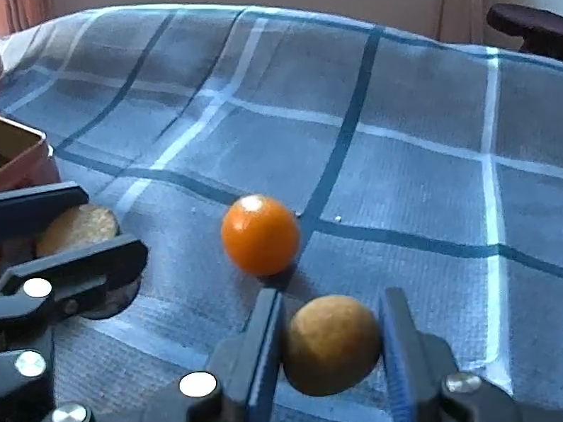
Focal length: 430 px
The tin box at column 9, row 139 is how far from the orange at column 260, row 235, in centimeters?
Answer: 19.9 centimeters
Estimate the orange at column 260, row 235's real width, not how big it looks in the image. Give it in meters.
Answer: 0.036 meters
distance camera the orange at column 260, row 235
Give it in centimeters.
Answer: 18.9 centimeters
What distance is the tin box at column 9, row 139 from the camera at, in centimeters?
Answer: 23.4 centimeters
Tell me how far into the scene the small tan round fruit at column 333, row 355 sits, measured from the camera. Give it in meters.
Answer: 0.101 meters
